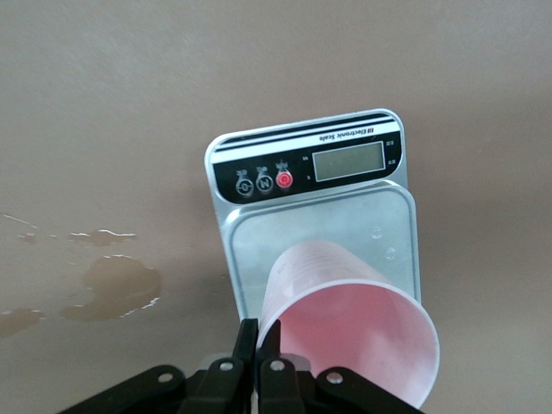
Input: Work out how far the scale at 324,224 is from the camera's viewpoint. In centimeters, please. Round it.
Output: 25 cm
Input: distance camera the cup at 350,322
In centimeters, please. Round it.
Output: 21 cm
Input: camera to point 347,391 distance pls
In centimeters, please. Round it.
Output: 10 cm
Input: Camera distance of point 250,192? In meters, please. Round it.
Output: 0.25 m
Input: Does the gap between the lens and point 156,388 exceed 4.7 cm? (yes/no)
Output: yes
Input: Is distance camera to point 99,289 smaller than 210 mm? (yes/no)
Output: no
